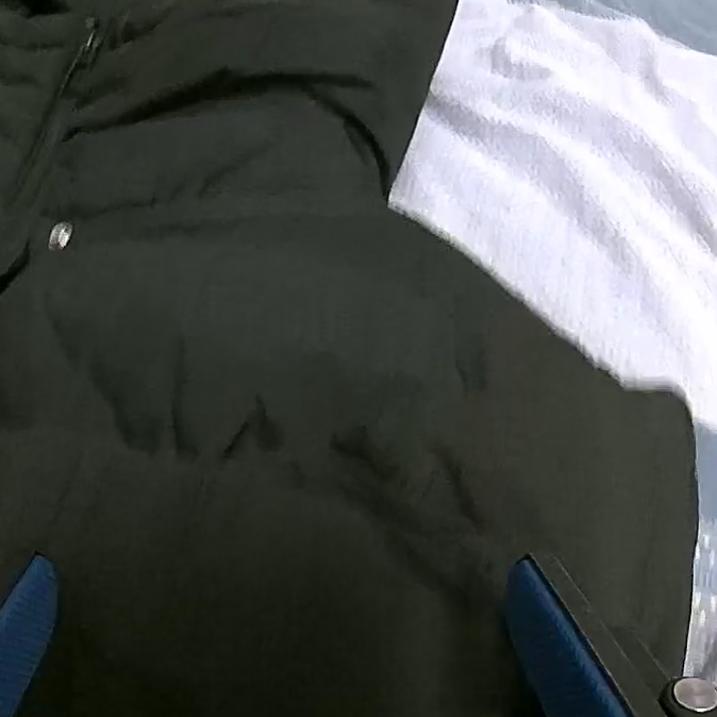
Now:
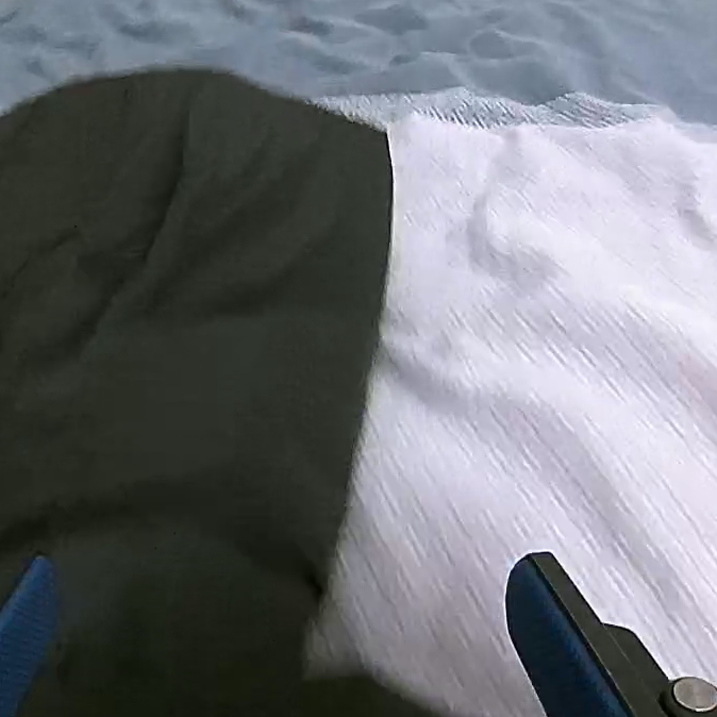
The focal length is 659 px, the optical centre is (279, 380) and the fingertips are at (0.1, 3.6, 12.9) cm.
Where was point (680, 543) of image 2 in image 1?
[629, 229]
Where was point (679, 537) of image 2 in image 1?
[628, 226]
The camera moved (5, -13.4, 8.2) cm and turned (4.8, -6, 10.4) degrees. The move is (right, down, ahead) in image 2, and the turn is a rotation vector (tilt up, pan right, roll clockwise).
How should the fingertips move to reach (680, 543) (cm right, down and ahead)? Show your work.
Same point in image 1: (629, 229)
Lens distortion: too large to triangulate
Depth: about 18.4 cm
Right of the camera: about 13.3 cm
Down from the camera: about 5.4 cm
Offset = (right, down, depth) - fingertips = (13.3, 5.4, 18.4) - (0.1, 3.6, 12.9) = (13.2, 1.8, 5.5) cm
Would closing now pinch that exact spot? no
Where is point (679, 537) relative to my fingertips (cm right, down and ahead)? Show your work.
Same point in image 1: (628, 226)
Lens distortion: too large to triangulate
Depth: about 18.5 cm
Right of the camera: about 13.3 cm
Down from the camera: about 5.2 cm
Offset = (right, down, depth) - fingertips = (13.3, 5.2, 18.5) - (0.1, 3.6, 12.9) = (13.2, 1.6, 5.6) cm
Would closing now pinch that exact spot? no
